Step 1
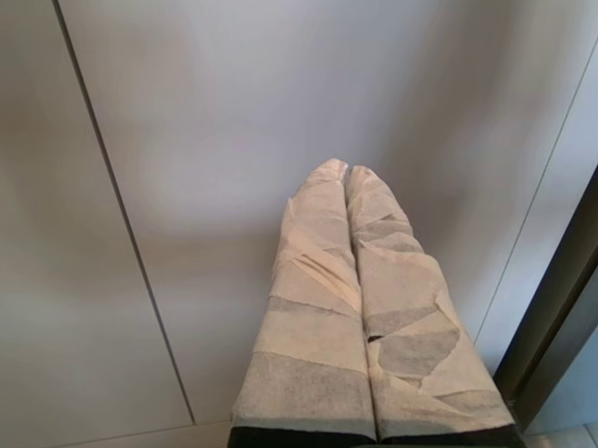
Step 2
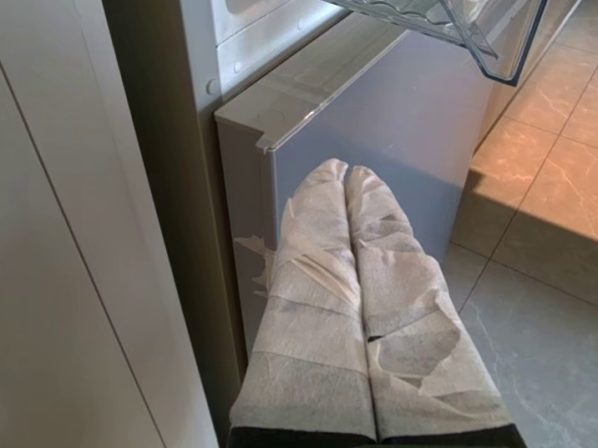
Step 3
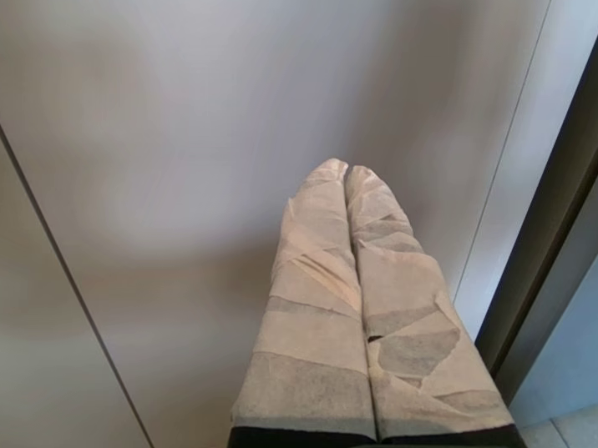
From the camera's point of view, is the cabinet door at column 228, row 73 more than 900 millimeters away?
no
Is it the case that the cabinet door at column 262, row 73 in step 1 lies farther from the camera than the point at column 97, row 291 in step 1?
no
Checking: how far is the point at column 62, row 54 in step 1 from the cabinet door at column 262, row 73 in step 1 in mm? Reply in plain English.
About 152 millimeters, straight-line.
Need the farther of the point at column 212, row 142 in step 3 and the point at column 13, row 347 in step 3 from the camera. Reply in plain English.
The point at column 13, row 347 in step 3, by depth.
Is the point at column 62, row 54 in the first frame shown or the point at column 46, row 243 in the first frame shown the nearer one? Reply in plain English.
The point at column 62, row 54 in the first frame shown, it seems.
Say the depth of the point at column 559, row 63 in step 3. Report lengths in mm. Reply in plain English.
Approximately 516 millimeters.
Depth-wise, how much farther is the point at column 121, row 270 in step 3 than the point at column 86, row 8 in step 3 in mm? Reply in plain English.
My estimate is 179 millimeters.
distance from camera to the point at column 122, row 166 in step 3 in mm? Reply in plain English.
444 millimeters.
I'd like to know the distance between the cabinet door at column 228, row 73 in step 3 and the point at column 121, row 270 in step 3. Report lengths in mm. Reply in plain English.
Estimated: 228 millimeters.
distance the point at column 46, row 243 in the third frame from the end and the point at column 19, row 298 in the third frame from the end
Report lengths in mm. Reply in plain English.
That's roughly 92 millimeters.
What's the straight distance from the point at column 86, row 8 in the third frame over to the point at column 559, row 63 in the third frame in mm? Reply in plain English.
Straight line: 419 millimeters.
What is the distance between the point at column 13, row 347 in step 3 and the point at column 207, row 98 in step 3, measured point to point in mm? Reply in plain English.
346 millimeters
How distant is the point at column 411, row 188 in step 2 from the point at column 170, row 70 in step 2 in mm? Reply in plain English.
Roughly 409 millimeters in a straight line.
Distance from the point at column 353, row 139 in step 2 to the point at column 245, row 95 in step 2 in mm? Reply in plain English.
My estimate is 104 millimeters.
